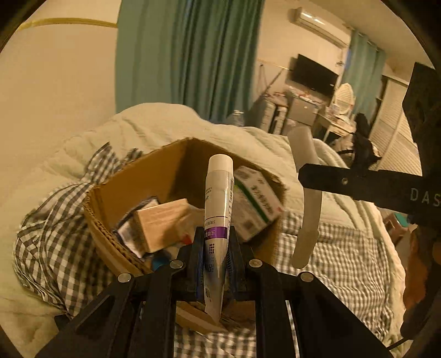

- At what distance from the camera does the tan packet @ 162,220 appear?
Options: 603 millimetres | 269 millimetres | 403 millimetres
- 269 millimetres
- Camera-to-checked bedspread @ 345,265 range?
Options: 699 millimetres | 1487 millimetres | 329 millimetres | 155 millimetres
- 329 millimetres
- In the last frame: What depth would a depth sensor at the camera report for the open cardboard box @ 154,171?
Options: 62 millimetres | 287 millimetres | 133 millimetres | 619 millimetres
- 287 millimetres
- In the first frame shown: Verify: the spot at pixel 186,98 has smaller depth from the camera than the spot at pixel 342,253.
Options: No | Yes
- No
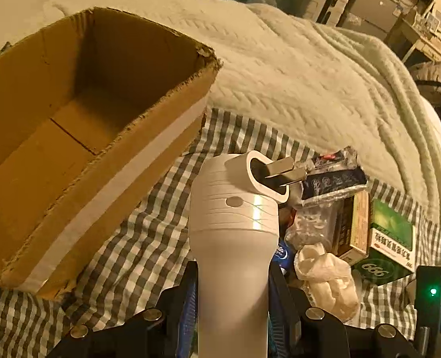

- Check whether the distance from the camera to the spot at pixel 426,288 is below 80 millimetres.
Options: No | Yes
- No
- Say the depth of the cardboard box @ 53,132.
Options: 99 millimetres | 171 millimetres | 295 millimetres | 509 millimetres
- 295 millimetres
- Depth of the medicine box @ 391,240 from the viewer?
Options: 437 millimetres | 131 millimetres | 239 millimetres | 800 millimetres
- 239 millimetres
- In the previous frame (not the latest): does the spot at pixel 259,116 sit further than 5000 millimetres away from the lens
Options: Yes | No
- No
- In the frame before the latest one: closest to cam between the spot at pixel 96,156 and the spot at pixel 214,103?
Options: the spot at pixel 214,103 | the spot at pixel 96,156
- the spot at pixel 96,156
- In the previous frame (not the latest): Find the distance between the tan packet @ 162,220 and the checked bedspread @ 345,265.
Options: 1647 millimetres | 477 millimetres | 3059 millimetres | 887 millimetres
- 477 millimetres
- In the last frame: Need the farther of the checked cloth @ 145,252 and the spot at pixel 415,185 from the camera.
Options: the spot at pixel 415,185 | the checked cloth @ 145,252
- the spot at pixel 415,185
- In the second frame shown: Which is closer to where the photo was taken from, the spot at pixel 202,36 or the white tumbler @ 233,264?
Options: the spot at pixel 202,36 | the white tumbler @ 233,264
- the white tumbler @ 233,264
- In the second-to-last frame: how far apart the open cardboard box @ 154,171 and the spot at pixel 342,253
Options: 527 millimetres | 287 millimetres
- 527 millimetres
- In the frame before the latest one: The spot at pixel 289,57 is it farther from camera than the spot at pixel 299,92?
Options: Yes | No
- No
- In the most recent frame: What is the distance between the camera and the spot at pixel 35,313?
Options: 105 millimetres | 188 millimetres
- 188 millimetres
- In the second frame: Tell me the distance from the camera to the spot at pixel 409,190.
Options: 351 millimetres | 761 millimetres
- 351 millimetres
